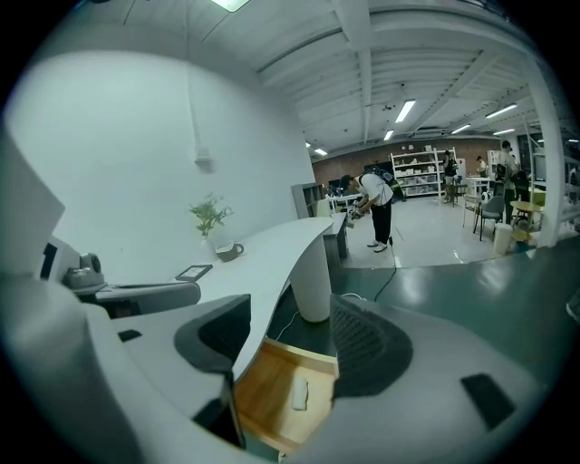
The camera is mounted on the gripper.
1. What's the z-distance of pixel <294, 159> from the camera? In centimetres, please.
167.5 cm
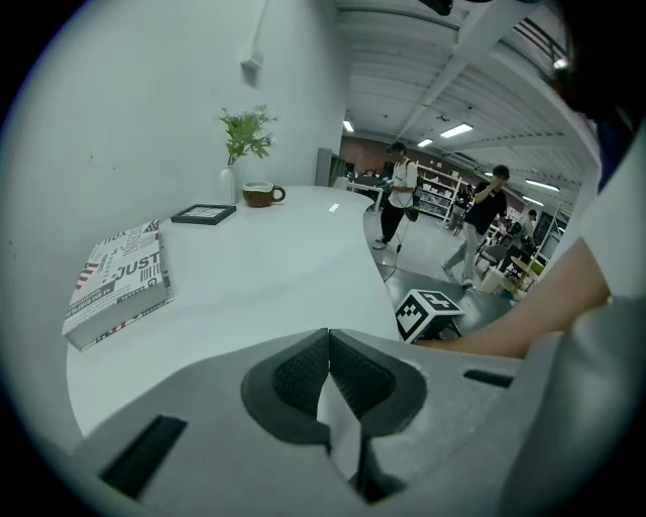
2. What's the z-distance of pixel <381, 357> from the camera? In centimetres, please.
6.2 cm
